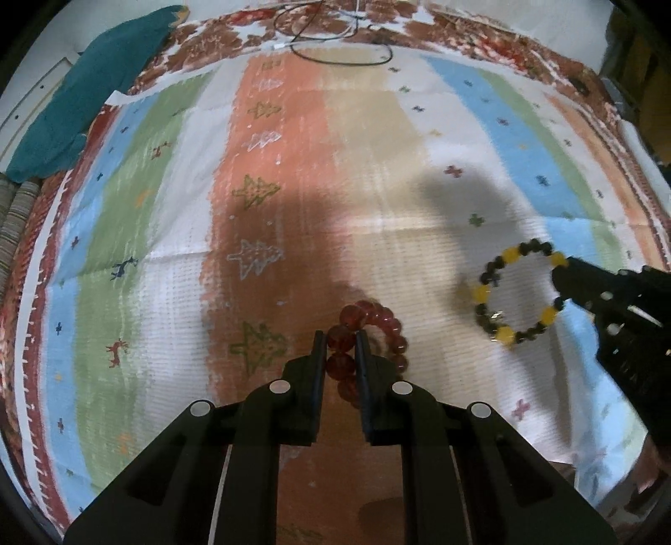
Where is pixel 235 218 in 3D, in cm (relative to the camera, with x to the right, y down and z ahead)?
(-8.6, -4.8, 19.8)

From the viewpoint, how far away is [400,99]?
269mm

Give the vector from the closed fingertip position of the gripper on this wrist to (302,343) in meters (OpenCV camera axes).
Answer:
(-0.024, 0.010, 0.035)

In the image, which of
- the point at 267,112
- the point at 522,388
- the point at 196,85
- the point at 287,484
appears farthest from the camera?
the point at 196,85

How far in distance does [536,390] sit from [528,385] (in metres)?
0.012

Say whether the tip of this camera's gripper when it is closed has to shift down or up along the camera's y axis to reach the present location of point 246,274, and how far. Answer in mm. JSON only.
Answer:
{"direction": "up", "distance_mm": 36}

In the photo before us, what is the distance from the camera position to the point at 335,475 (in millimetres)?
132

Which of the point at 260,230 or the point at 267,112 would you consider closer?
the point at 260,230

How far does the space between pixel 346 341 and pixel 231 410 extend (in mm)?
63

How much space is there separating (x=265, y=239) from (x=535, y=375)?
0.249 m

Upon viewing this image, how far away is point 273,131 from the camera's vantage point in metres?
0.238

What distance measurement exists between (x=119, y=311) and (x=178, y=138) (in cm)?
21.5

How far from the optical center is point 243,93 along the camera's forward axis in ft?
0.884

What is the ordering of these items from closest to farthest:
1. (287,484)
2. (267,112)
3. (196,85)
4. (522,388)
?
(287,484) → (522,388) → (267,112) → (196,85)

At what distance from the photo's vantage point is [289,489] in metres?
0.124

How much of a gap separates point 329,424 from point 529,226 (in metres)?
0.250

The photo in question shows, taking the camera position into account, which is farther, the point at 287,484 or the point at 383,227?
the point at 383,227

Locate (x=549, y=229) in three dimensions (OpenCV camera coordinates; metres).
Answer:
(0.219, -0.049, 0.201)

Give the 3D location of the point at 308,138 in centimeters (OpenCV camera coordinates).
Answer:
(-3.2, -14.1, 23.5)

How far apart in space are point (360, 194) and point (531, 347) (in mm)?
197

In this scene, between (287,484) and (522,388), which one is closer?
(287,484)

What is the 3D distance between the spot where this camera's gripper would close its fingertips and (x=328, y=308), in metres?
0.048

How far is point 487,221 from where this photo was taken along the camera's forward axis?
20.4cm

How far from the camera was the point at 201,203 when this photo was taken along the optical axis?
20.3 cm

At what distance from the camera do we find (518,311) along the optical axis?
0.176 metres

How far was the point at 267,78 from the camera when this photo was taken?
0.930 feet

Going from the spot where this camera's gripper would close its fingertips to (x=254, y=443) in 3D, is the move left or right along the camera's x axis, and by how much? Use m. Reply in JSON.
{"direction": "left", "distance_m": 0.021}
